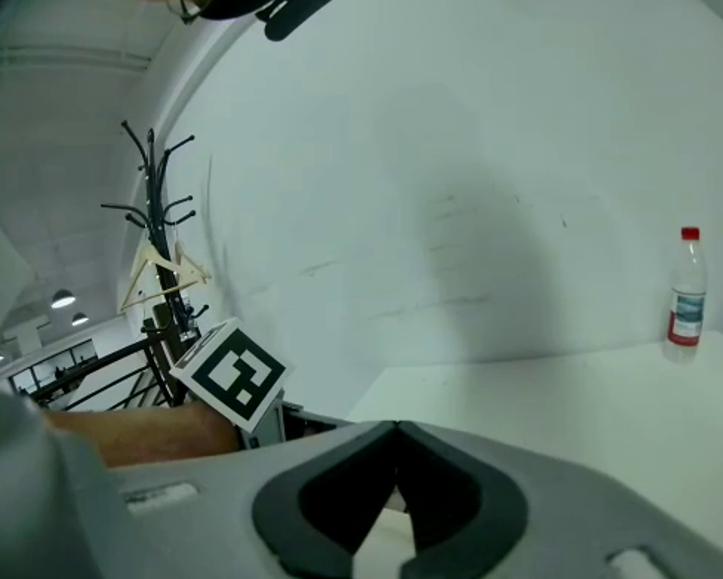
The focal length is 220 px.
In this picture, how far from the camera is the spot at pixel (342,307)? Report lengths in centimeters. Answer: 60.1 cm
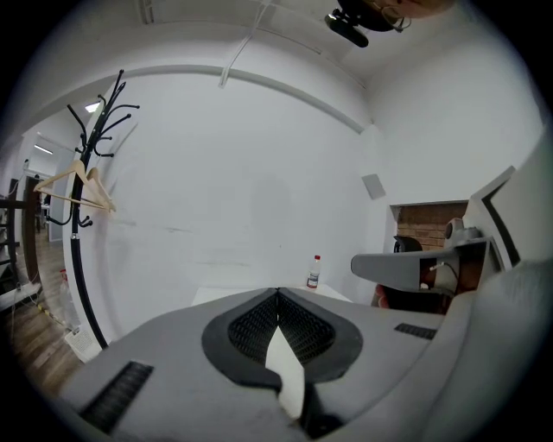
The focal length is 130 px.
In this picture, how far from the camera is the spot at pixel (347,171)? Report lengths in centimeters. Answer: 96.8 cm
